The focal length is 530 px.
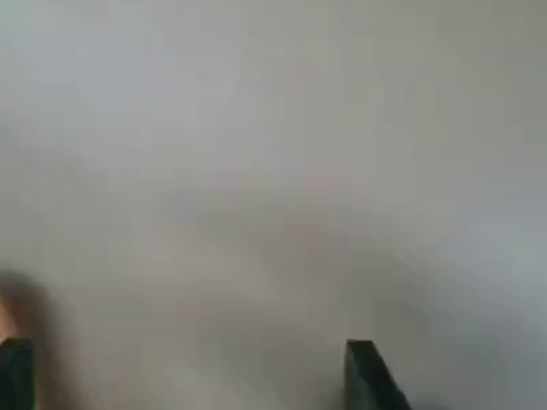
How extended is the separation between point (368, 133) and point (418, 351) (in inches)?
6.65

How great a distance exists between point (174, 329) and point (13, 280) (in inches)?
5.08

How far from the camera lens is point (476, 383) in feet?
1.392

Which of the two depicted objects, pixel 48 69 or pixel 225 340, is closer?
pixel 48 69

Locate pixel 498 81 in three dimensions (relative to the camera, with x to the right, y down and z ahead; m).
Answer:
(0.162, -0.090, 0.397)

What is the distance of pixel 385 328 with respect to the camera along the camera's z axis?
0.415m

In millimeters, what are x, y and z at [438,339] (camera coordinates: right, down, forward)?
(122, 100, 418)

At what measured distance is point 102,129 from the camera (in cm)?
38.1

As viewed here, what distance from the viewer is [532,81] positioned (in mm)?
399

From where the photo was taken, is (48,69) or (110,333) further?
(110,333)

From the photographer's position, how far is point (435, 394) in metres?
0.423

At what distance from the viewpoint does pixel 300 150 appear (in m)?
0.394

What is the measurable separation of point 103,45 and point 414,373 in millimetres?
338

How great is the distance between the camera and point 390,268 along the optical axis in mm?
409

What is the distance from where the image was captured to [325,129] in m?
0.393

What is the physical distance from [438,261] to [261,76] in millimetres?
190

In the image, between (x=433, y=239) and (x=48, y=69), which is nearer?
(x=48, y=69)

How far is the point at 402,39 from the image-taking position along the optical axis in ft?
1.275

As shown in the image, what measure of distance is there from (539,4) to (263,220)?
25.1 centimetres

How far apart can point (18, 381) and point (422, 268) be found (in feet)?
1.085

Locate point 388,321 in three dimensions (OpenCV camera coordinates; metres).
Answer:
(0.085, 0.087, 0.414)
